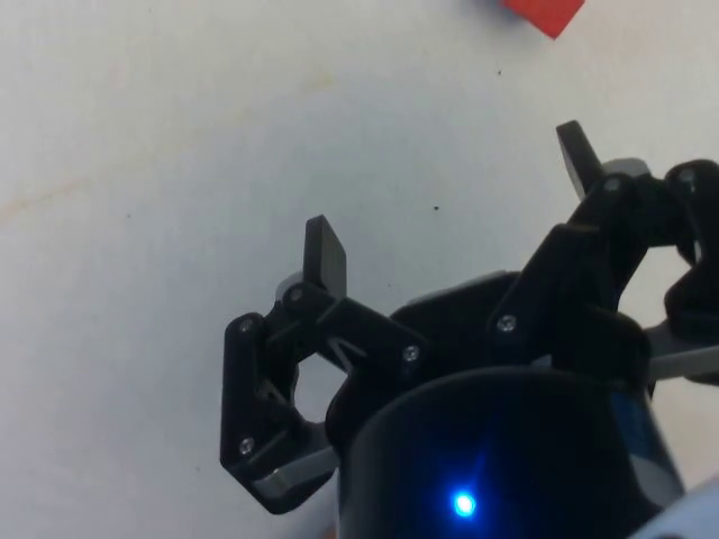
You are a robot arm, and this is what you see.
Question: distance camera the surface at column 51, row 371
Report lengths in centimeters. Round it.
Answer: About 49 centimeters

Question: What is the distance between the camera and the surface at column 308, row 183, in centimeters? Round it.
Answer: About 41 centimeters

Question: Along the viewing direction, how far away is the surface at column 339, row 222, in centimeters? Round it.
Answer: About 43 centimeters

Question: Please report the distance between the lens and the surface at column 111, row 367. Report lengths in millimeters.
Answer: About 486 millimeters

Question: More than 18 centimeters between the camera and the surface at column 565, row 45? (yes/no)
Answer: Yes

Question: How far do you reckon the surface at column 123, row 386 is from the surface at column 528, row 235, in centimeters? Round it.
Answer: About 30 centimeters

